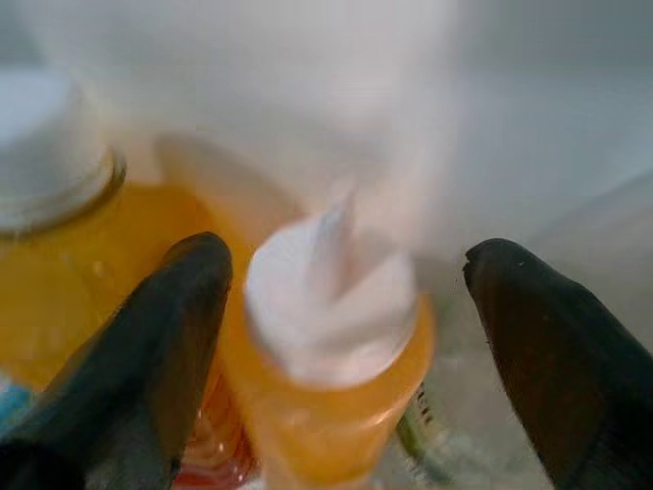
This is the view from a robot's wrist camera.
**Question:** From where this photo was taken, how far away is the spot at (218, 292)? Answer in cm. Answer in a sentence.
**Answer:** Its depth is about 8.2 cm.

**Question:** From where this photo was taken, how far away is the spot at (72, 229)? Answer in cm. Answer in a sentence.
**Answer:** Its depth is about 8.6 cm.

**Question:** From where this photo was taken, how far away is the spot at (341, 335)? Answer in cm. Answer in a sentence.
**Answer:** Its depth is about 8.2 cm.

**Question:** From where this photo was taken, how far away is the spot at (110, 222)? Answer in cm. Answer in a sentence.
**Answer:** Its depth is about 9.1 cm.

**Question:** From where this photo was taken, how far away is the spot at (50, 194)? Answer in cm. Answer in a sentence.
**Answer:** Its depth is about 8.5 cm.

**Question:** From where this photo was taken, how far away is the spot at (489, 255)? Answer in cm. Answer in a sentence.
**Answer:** Its depth is about 9.2 cm.

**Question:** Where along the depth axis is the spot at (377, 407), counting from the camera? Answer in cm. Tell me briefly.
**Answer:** 8.6 cm from the camera.

